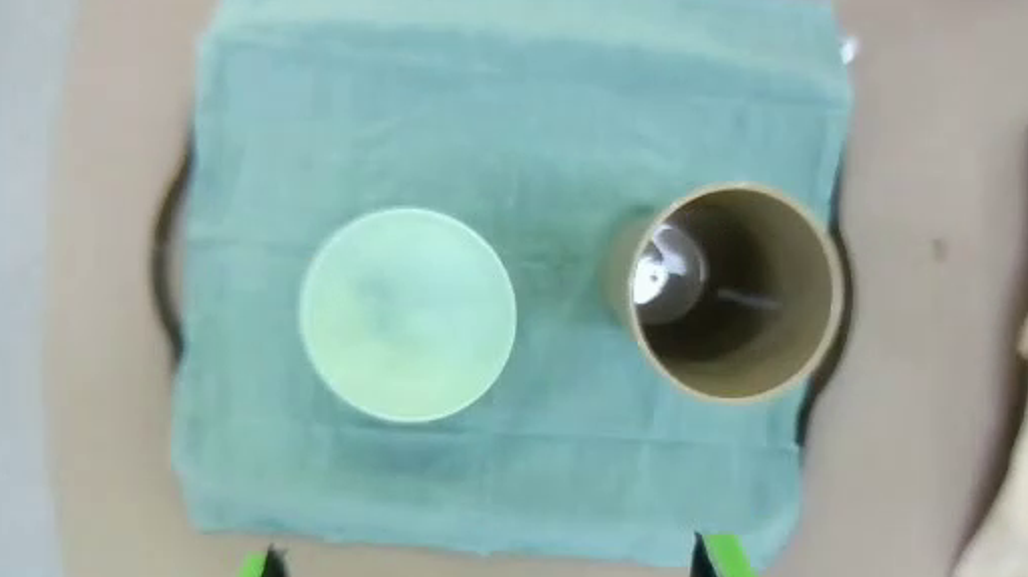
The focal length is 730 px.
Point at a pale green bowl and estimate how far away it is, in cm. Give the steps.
Location: (407, 314)
Edges: (300, 315), (516, 315)
Size in pixels = 516 - 300 = 216 px
True size ≈ 11.7 cm
Distance from the camera = focal length × true size / size in pixels = 730 × 11.7 / 216 = 39.5 cm
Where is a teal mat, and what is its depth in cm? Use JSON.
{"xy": [518, 81], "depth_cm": 40.3}
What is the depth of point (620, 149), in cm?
41.6
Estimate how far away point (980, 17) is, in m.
0.424
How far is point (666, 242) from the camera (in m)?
0.430
